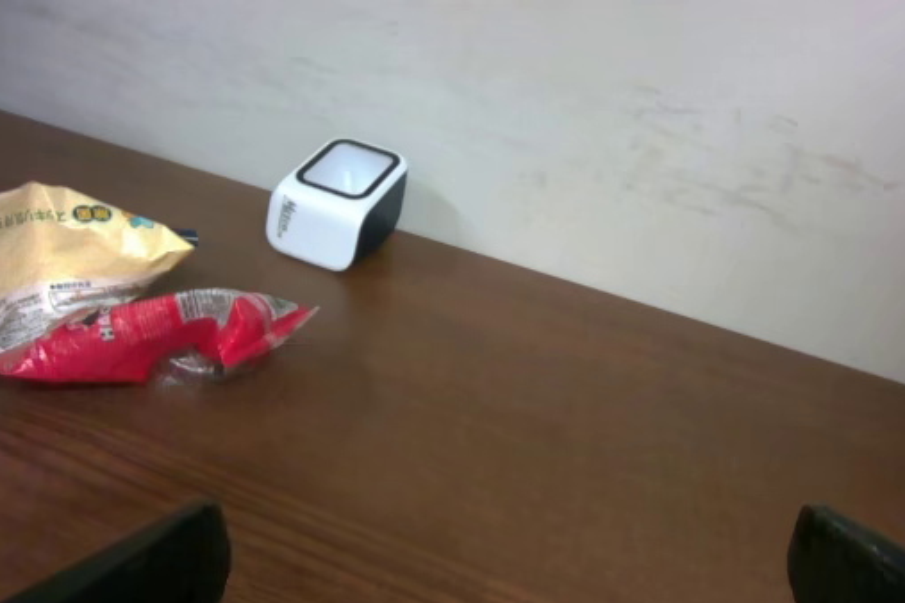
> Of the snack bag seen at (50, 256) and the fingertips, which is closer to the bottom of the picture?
the fingertips
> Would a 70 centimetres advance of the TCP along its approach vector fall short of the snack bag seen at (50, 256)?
nope
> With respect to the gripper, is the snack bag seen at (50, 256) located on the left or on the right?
left
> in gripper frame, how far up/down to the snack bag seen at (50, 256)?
4.2 centimetres down
